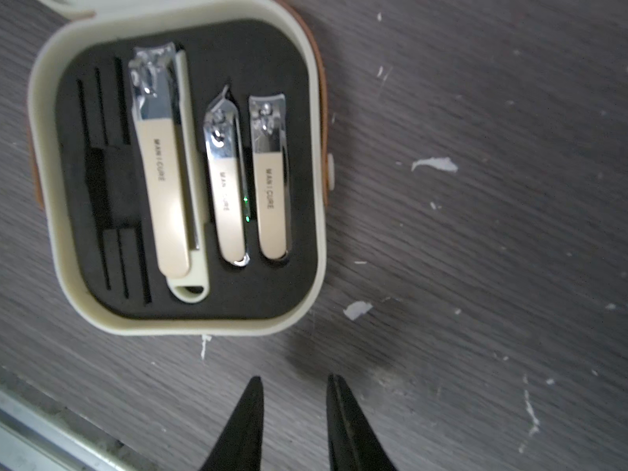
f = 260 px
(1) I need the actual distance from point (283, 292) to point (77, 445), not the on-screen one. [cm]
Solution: 13.7 centimeters
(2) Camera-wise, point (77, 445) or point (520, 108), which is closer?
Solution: point (520, 108)
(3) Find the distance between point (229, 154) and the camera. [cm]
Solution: 9.2 centimeters
